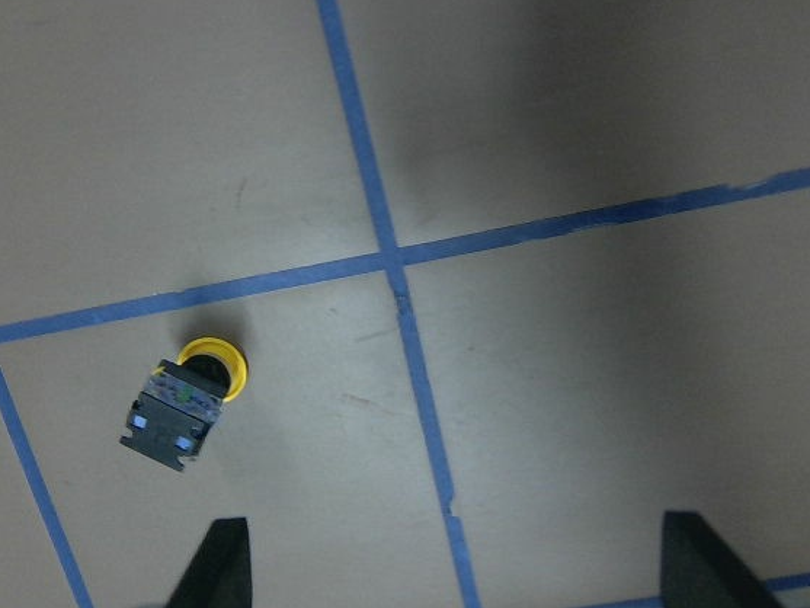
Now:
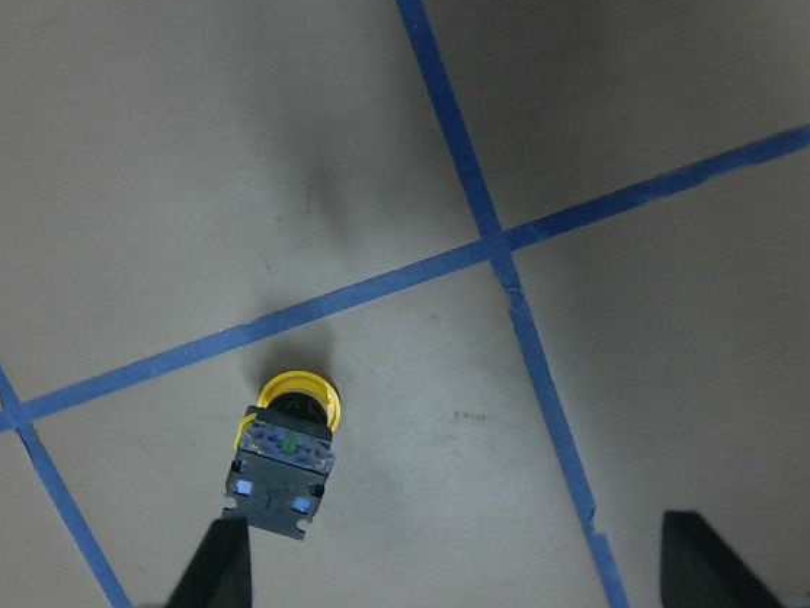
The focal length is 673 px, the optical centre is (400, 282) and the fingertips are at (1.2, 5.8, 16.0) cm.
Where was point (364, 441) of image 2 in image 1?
[264, 406]
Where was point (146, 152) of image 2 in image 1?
[109, 138]
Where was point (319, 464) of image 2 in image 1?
[204, 414]
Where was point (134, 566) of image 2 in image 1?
[61, 479]
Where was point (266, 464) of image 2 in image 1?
[160, 407]
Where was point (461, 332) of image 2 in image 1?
[355, 327]
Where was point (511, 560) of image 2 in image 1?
[377, 528]
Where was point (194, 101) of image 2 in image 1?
[153, 103]
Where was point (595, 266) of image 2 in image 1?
[473, 289]
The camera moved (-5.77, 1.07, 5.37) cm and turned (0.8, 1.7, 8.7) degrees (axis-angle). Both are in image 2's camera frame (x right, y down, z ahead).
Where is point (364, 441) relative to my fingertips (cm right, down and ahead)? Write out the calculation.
In image 1: (264, 406)
Lens distortion: small
Without the rotation = (264, 406) rotated by (-0.8, -1.7, -8.7) degrees = (264, 437)
Parallax in x = 264 - 364 = -100 px
Pixels from centre = 264 - 400 = -136 px
Depth = (focal length * move right - pixels from centre * move ahead) / parallax = (673 * (-5.77) - (-136) * 5.37) / (-100) = (-3883.21 - (-730.32)) / (-100) = -3152.89 / (-100) = 31.5 cm
Right of the camera = (x - centre x) * depth / focal length = (364 - 400) * 31.5 / 673 = -1.7 cm
Down from the camera = (y - centre y) * depth / focal length = (441 - 282) * 31.5 / 673 = 7.4 cm
Offset = (right, down, depth) - fingertips = (-1.7, 7.4, 31.5) - (1.2, 5.8, 16.0) = (-2.9, 1.6, 15.5) cm
If I closed now, would that point be between the fingertips? no
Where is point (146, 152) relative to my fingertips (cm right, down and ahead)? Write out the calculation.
In image 1: (109, 138)
Lens distortion: small
Without the rotation = (109, 138) rotated by (-0.8, -1.7, -8.7) degrees = (68, 193)
Parallax in x = 68 - 146 = -78 px
Pixels from centre = 68 - 400 = -332 px
Depth = (focal length * move right - pixels from centre * move ahead) / parallax = (673 * (-5.77) - (-332) * 5.37) / (-78) = (-3883.21 - (-1782.84)) / (-78) = -2100.37 / (-78) = 26.9 cm
Right of the camera = (x - centre x) * depth / focal length = (146 - 400) * 26.9 / 673 = -10.2 cm
Down from the camera = (y - centre y) * depth / focal length = (152 - 282) * 26.9 / 673 = -5.2 cm
Offset = (right, down, depth) - fingertips = (-10.2, -5.2, 26.9) - (1.2, 5.8, 16.0) = (-11.4, -11.0, 10.9) cm
If I closed now, would that point be between the fingertips? no
